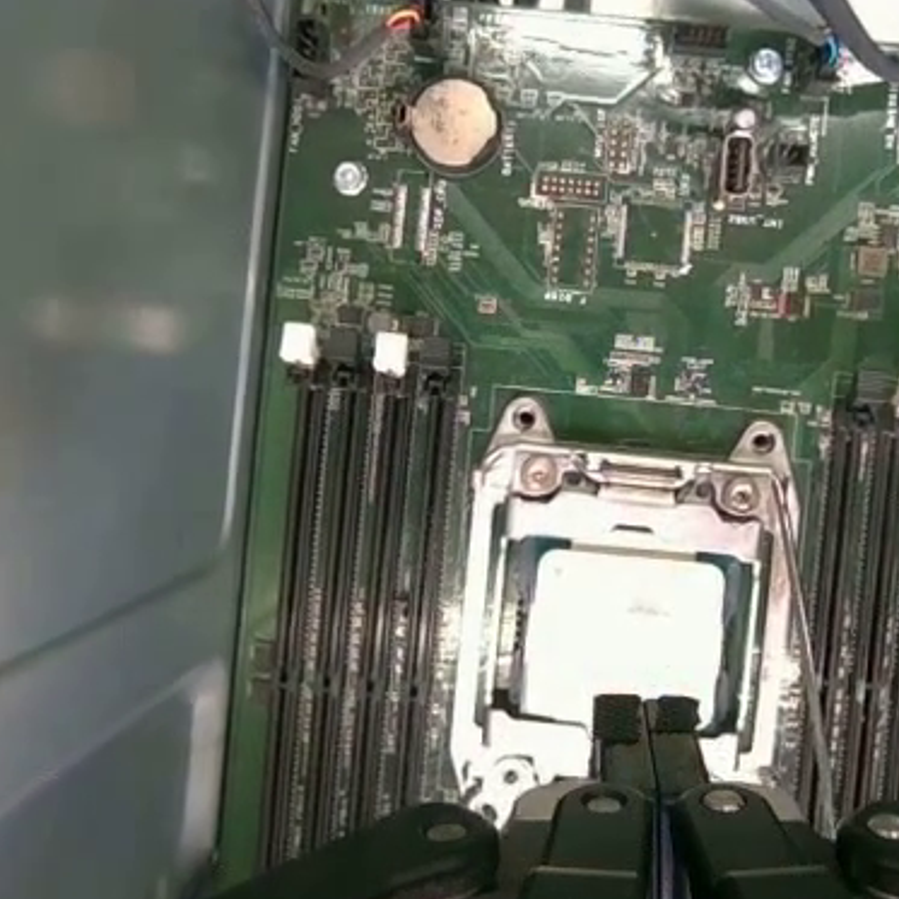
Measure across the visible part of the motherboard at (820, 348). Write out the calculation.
Physical size ≈ 16.9 cm
Edges: (799, 795), (835, 51)
Apparent size = √((835 − 799)² + (795 − 51)²) = 745 px
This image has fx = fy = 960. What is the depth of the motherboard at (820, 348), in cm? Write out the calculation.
Distance from the camera = focal length × physical size / apparent size = 960 × 16.9 / 745 = 21.8 cm
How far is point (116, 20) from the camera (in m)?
0.152
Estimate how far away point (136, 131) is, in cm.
16.1
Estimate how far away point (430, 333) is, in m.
0.224
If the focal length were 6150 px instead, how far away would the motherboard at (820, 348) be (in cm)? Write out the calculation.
Distance from the camera = focal length × physical size / apparent size = 6150 × 16.9 / 745 = 139.5 cm
